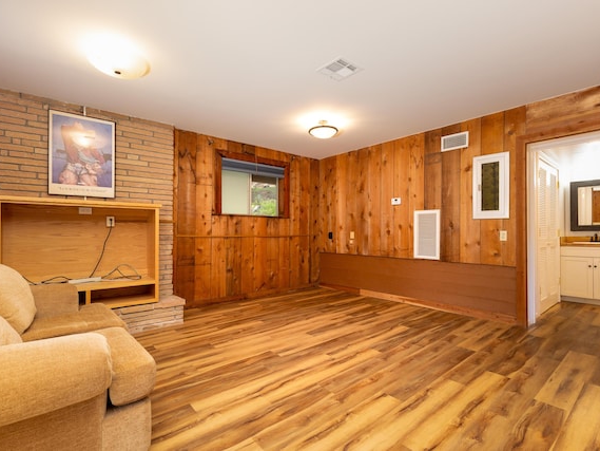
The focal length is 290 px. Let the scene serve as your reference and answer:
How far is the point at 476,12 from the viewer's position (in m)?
1.95

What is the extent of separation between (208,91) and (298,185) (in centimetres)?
288

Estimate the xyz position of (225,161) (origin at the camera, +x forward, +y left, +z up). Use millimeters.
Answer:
(4889, 1232, 1061)

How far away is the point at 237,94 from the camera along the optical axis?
3.24m

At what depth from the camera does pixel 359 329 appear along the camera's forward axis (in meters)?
3.39

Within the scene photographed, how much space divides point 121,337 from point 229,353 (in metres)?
1.12

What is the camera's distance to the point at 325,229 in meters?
6.01

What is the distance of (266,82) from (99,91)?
1.81 metres

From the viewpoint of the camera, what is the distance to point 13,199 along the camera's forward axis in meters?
2.82

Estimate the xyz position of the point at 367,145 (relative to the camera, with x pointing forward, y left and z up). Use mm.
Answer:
(5153, -1187, 1407)

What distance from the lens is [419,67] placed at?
264cm

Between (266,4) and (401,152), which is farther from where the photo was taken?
(401,152)

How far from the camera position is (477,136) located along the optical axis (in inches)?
152

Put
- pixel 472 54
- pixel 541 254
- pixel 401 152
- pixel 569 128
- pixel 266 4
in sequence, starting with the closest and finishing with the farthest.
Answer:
pixel 266 4 → pixel 472 54 → pixel 569 128 → pixel 541 254 → pixel 401 152

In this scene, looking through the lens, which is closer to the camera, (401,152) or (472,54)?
(472,54)

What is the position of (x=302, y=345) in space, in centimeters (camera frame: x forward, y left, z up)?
(289, -2, -118)

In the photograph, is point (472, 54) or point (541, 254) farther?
point (541, 254)

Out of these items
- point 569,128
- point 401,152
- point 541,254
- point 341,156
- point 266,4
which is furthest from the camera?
point 341,156

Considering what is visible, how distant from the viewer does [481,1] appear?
6.11 ft

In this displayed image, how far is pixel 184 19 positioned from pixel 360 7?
3.99 ft

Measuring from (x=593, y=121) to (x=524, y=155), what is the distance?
63cm

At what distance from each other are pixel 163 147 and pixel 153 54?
71.4 inches

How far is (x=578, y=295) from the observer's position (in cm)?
444
